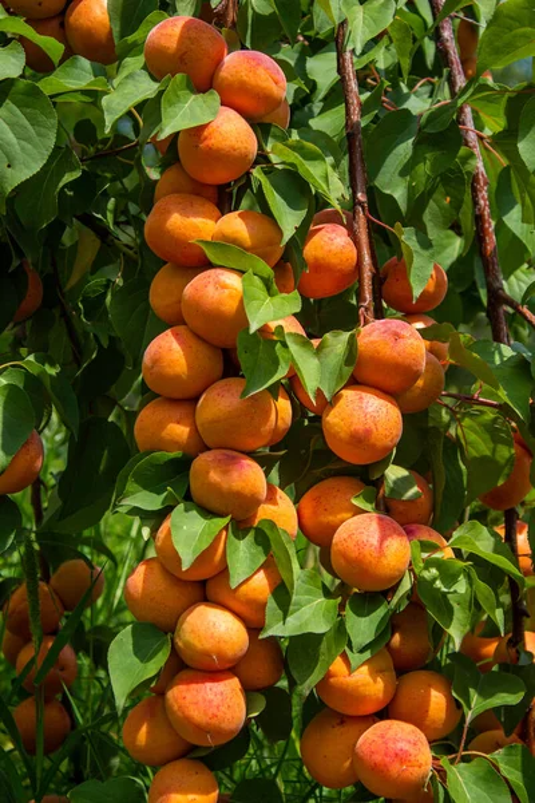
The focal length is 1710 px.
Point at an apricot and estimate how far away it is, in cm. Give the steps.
Location: (333, 747)
Opposite edges: (323, 786), (341, 714)
Apparent size = sqrt((341 - 323)**2 + (786 - 714)**2) = 74 px
Physical size ~ 4.5 cm
Depth = focal length * physical size / apparent size = 1710 * 4.5 / 74 = 104.0 cm
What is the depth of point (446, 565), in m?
1.01
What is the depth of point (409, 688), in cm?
103.6
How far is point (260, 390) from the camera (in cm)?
98.8
